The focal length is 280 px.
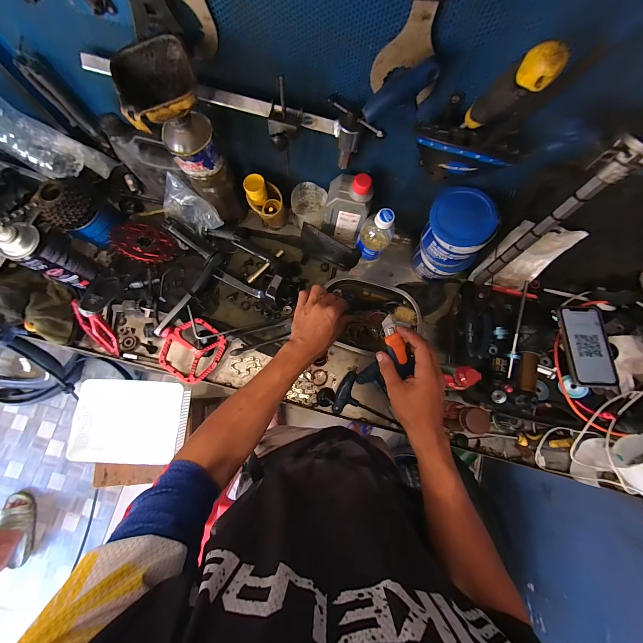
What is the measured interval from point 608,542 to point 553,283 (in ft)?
1.856

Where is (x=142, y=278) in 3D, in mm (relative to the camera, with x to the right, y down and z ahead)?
(-368, -88, 576)

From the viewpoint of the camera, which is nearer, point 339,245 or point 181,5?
point 181,5

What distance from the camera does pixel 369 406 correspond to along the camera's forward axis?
567mm

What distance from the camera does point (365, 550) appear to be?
26.9 cm

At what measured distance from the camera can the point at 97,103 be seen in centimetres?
49.9

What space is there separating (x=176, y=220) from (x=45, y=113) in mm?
294

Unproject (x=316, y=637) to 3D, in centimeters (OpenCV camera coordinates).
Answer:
(-0.3, 21.4, 19.0)

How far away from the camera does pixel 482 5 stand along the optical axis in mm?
269

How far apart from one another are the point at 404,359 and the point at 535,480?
72.1 centimetres

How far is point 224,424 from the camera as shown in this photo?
383mm

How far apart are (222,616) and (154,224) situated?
26.98 inches

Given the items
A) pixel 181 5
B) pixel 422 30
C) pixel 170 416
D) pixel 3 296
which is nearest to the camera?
pixel 422 30

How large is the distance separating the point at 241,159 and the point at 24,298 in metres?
0.472

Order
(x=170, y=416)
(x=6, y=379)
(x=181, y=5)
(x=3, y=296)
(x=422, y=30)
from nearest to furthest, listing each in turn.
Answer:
(x=422, y=30) → (x=181, y=5) → (x=3, y=296) → (x=170, y=416) → (x=6, y=379)

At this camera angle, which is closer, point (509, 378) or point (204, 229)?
point (509, 378)

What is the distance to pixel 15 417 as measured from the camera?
1.336 m

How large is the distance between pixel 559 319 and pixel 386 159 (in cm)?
44.1

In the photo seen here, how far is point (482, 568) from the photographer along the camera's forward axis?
33.7cm

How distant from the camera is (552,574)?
70.6cm

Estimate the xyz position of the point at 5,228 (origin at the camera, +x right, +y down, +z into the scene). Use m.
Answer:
(-0.478, -0.141, 0.423)

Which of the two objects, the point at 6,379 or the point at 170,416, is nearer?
the point at 170,416

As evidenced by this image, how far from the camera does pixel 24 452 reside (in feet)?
4.331
